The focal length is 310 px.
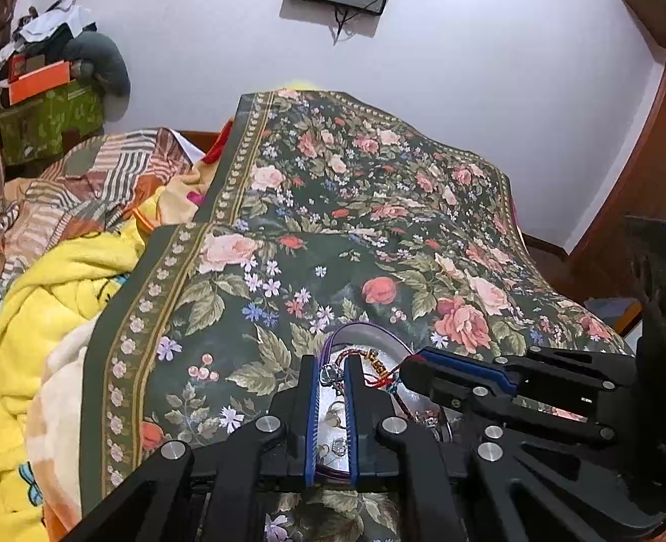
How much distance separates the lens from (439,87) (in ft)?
3.945

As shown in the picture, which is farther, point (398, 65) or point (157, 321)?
point (398, 65)

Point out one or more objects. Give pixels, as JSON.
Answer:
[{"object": "yellow blanket", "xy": [46, 304]}]

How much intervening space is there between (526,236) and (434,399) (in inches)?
85.27

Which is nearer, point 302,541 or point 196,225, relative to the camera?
point 302,541

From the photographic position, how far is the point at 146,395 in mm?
145

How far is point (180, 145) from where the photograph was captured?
73.0 cm

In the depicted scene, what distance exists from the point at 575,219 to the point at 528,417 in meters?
2.409

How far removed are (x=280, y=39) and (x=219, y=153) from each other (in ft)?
2.933

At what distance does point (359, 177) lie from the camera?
0.547 metres

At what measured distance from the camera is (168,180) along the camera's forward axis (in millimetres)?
691

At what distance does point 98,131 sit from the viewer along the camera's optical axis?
108.6cm

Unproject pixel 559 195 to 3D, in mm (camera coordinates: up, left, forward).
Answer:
(523, -1495, 1606)

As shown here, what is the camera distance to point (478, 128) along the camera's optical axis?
52.90 inches

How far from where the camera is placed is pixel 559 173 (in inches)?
58.65

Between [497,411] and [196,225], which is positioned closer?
[497,411]

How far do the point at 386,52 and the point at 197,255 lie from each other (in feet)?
4.325

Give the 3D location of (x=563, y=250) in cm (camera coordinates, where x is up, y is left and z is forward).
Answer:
(18.1, -178.3, 190.5)
